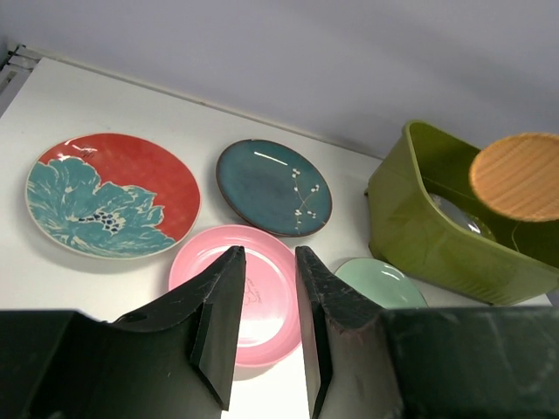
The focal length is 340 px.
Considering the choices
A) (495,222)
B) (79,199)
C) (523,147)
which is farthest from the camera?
(495,222)

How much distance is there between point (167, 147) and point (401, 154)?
39.6 cm

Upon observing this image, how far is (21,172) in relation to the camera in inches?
17.15

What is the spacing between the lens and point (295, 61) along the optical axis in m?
0.642

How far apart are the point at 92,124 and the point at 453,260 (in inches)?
23.98

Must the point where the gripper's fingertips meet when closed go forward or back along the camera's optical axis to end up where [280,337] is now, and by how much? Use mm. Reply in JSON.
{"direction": "forward", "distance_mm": 299}

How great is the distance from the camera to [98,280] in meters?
0.397

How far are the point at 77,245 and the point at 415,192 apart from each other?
1.510ft

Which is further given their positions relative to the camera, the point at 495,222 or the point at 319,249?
the point at 495,222

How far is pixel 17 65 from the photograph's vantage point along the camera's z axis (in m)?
0.551

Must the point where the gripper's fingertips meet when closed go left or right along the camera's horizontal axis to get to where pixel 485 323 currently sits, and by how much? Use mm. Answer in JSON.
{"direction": "right", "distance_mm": 26}

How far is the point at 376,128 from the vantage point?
78.5cm

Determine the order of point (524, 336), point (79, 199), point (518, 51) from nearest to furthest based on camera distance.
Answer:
point (524, 336), point (79, 199), point (518, 51)

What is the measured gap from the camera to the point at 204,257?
18.45 inches

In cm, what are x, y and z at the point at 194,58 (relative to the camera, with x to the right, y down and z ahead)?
(-16.0, -28.6, 62.1)

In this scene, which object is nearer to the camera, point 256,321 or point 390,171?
point 256,321

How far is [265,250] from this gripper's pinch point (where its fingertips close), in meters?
0.369

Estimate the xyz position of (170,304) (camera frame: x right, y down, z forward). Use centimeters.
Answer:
(-2.7, 2.2, 8.3)

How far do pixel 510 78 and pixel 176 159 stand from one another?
69.7 cm

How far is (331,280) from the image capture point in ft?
0.326

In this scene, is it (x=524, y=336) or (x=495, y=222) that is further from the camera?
(x=495, y=222)

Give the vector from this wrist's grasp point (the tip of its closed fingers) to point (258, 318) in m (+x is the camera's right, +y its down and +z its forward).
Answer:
(-0.025, 0.121, 0.304)

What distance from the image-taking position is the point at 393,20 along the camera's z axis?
59.7 cm

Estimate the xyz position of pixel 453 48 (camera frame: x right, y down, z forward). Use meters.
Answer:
(0.328, -0.317, 0.646)

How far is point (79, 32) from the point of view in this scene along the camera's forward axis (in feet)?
1.869

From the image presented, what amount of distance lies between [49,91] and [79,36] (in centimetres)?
11.7

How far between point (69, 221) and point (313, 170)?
40.6cm
